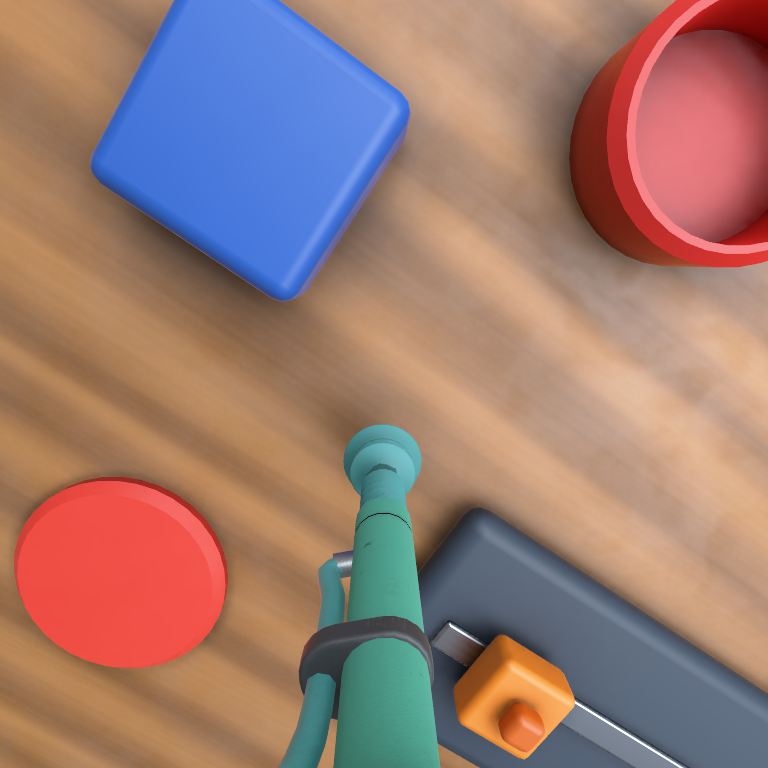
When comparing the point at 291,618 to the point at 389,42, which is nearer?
the point at 389,42

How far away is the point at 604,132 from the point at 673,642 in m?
0.240

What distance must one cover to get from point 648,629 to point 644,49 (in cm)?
25.2

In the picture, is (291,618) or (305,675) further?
(291,618)

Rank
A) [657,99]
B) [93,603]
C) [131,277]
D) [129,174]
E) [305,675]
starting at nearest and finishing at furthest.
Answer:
[305,675]
[129,174]
[657,99]
[131,277]
[93,603]

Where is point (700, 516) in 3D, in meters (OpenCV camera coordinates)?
(0.160, 0.067, 0.273)

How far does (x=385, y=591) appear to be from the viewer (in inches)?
4.90

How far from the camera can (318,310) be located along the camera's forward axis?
24.9cm

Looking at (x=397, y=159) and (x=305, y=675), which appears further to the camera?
(x=397, y=159)

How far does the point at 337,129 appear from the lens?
0.193m

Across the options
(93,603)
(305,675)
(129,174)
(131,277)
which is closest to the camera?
(305,675)

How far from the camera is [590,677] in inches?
10.58

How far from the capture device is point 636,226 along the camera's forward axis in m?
0.203

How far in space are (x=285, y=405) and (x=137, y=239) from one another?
0.099 m

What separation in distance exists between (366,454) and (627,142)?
148 mm

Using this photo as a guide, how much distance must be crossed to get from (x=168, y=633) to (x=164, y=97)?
245 mm

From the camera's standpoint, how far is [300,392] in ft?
0.846

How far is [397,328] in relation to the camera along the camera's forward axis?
251 mm

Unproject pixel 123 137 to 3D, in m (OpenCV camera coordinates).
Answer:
(-0.093, -0.088, 0.193)

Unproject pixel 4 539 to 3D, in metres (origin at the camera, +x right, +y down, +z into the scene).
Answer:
(-0.192, 0.079, 0.274)

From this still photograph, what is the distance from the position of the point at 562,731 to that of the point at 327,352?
0.740ft

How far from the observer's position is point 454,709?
27.3cm

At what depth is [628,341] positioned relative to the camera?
253mm
